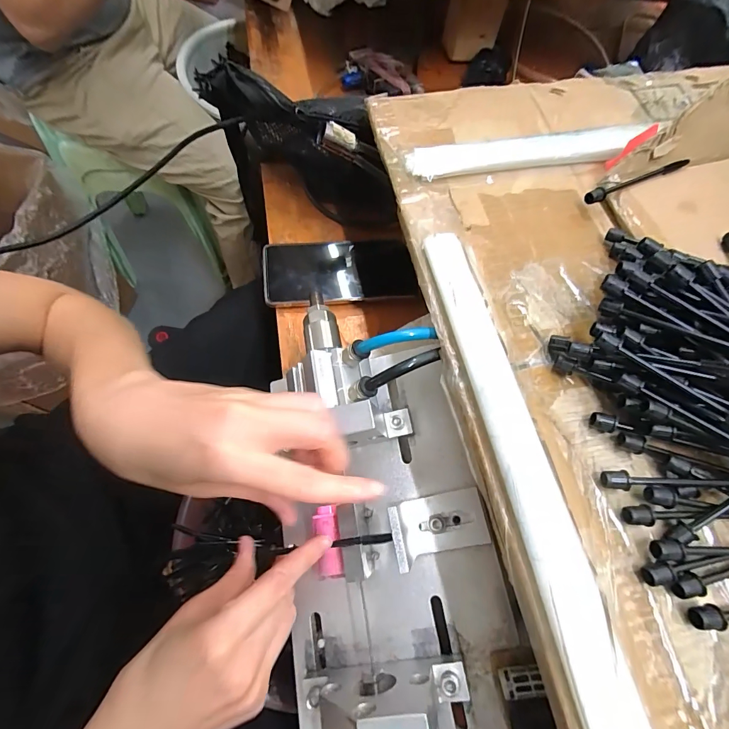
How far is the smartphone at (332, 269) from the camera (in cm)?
40.2
